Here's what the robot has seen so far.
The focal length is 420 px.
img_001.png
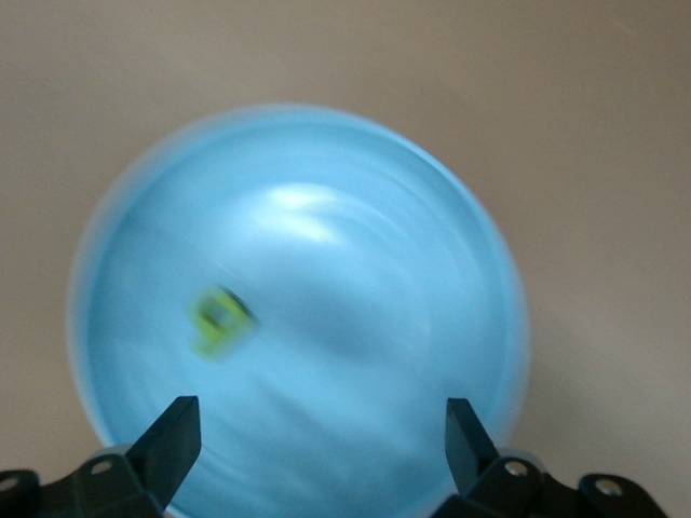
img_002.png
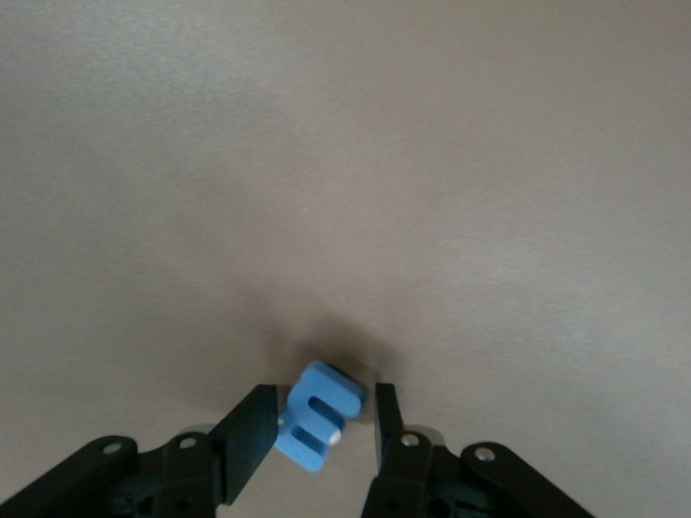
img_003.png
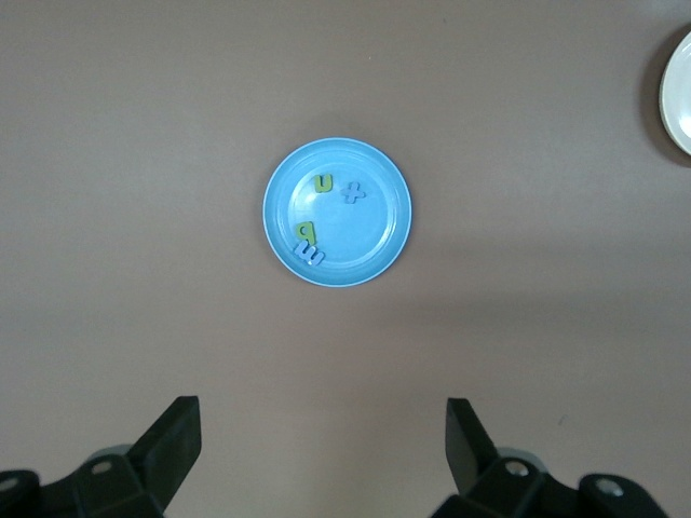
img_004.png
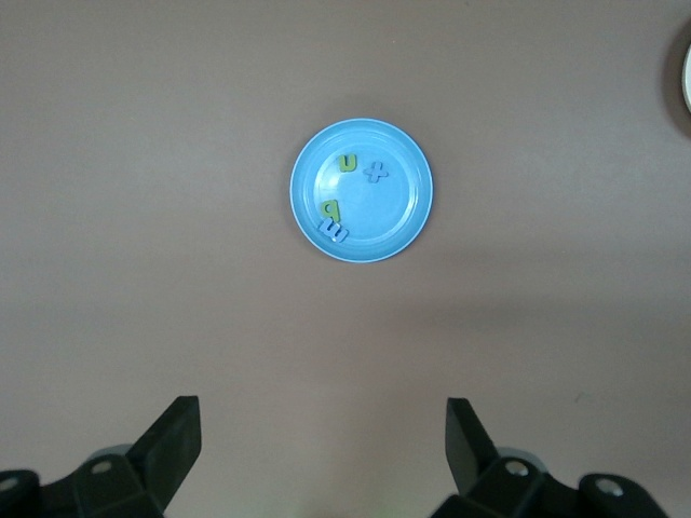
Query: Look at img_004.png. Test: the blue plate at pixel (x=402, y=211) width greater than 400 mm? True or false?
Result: False
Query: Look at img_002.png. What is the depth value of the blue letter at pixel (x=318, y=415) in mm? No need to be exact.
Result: 147 mm
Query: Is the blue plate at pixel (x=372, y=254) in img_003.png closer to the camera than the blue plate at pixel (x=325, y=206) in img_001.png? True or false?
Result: False
